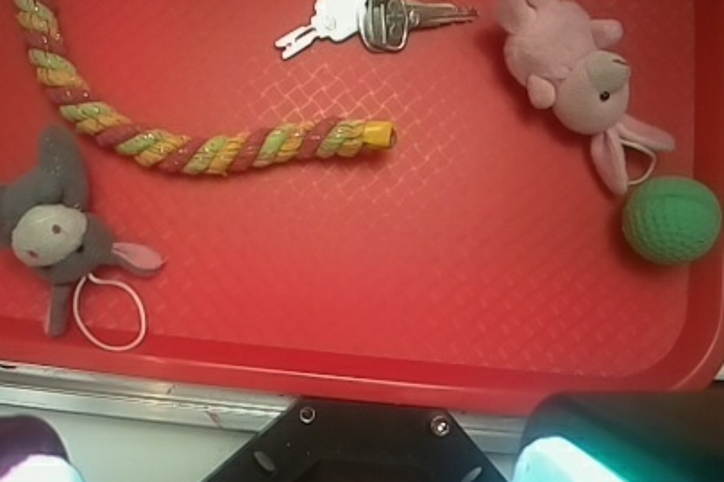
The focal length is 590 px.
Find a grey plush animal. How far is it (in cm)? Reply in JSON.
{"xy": [45, 218], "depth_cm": 24.7}
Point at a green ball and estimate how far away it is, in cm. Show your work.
Position in the image: (669, 218)
Opposite edges: (622, 221), (721, 221)
Size in the image = 721 - 622 = 99 px
Physical size ~ 4.5 cm
Distance from the camera = focal length * physical size / size in the image = 590 * 4.5 / 99 = 26.8 cm
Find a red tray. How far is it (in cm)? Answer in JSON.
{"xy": [274, 313], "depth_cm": 28.4}
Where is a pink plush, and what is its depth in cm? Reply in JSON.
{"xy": [572, 72], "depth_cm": 26.4}
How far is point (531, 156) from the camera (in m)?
0.286
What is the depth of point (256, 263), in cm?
28.5
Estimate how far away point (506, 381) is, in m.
0.274
